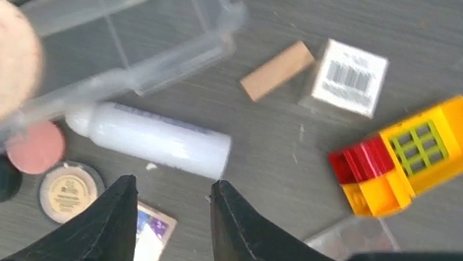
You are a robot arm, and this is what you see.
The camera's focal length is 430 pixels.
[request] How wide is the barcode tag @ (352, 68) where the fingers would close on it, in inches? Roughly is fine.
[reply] 2 inches.
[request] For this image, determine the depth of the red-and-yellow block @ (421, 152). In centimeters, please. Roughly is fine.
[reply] 42 centimeters.
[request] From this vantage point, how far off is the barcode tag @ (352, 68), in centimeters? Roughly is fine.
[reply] 38 centimeters.
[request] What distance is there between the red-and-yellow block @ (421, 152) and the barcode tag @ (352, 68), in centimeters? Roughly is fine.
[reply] 12 centimeters.
